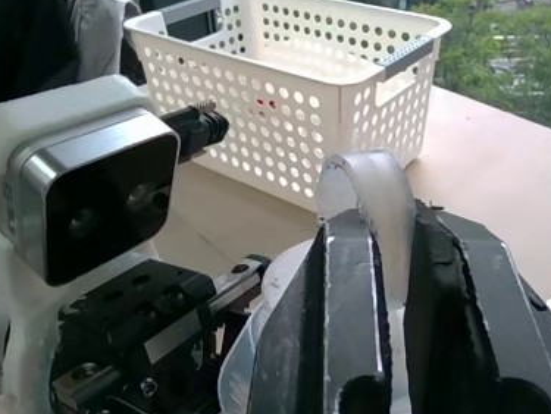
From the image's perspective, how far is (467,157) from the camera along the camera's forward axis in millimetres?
514

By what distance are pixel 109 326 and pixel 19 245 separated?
32 millimetres

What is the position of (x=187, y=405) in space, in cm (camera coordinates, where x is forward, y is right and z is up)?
(17.1, -2.5, -5.8)

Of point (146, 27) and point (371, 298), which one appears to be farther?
point (146, 27)

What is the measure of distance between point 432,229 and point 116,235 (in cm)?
11.1

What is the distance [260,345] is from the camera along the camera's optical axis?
6.8 centimetres

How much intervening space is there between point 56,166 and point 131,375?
0.058 metres

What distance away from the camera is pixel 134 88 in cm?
17.0

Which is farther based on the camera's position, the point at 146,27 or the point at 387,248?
the point at 146,27

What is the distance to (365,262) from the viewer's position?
0.074 metres

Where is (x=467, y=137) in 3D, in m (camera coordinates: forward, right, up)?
(0.542, 0.185, 0.067)

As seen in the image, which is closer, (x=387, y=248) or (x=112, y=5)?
(x=387, y=248)

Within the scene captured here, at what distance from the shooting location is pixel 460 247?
7.7cm

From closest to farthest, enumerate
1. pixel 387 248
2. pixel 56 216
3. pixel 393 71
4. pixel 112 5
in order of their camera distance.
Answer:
1. pixel 387 248
2. pixel 56 216
3. pixel 393 71
4. pixel 112 5

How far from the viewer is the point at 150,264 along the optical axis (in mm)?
189

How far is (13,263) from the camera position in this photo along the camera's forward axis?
0.164m

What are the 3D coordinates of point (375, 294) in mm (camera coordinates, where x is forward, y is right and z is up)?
(68, 12, -10)

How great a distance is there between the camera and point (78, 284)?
0.578 ft

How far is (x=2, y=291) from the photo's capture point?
172 mm

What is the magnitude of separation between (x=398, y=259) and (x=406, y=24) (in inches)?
18.80

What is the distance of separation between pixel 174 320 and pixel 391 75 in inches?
12.55

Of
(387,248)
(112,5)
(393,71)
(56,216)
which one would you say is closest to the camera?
(387,248)

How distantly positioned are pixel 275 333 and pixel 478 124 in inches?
21.28
